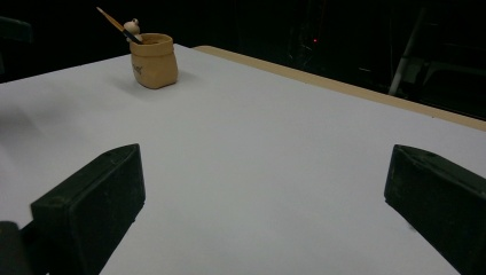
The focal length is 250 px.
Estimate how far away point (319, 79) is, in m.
0.52
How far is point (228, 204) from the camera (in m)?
0.23
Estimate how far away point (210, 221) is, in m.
0.21
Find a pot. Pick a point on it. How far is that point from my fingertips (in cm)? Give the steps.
Where the fingertips would meet: pixel (262, 151), depth ≈ 11.2 cm
Pot: pixel (153, 60), depth ≈ 40.5 cm
Forward = object depth − fingertip depth = 40.5 − 11.2 = 29.3 cm
Right of the fingertips ≈ -15.5 cm
Down from the fingertips ≈ -13.2 cm
Distance = √(forward² + right² + down²) = √(29.3² + (-15.5)² + (-13.2)²) = 35.7 cm
